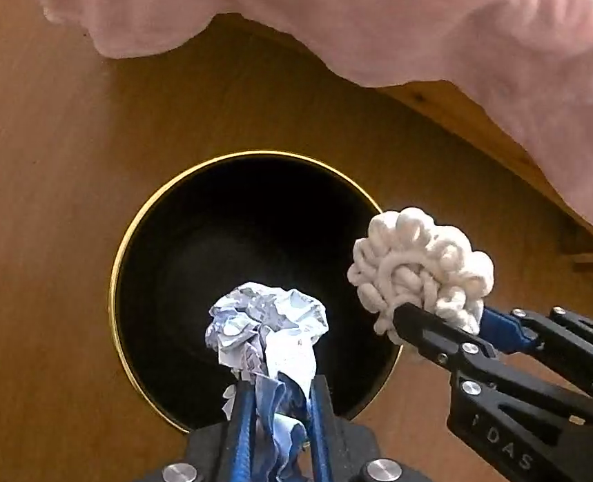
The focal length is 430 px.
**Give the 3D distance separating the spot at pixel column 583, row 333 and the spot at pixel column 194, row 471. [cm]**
19 centimetres.

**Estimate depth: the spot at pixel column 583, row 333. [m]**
0.17 metres.

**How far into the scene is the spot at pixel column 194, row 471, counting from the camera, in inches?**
3 inches.

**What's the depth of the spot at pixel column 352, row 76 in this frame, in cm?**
34 centimetres.

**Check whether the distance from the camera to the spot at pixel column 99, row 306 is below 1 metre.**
Yes.

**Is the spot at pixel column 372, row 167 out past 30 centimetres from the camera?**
Yes.

